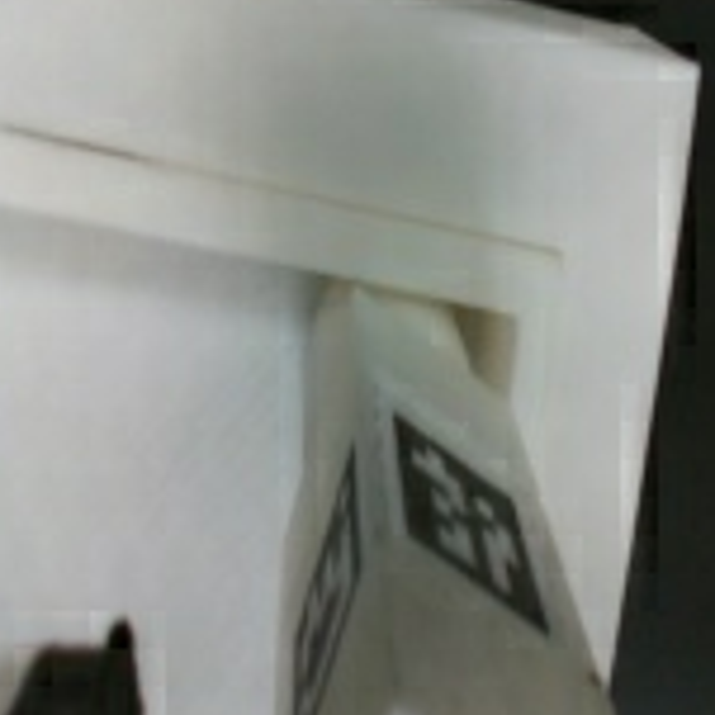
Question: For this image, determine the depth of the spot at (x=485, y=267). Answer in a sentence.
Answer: In camera coordinates, the spot at (x=485, y=267) has a depth of 128 mm.

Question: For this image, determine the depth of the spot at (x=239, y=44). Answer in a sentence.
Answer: In camera coordinates, the spot at (x=239, y=44) has a depth of 119 mm.

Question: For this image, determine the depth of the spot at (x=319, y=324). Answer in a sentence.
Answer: In camera coordinates, the spot at (x=319, y=324) has a depth of 151 mm.

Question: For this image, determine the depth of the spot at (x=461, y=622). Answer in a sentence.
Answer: In camera coordinates, the spot at (x=461, y=622) has a depth of 81 mm.

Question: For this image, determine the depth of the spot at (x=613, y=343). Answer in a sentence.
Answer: In camera coordinates, the spot at (x=613, y=343) has a depth of 132 mm.

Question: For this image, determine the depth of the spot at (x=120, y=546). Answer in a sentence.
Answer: In camera coordinates, the spot at (x=120, y=546) has a depth of 166 mm.

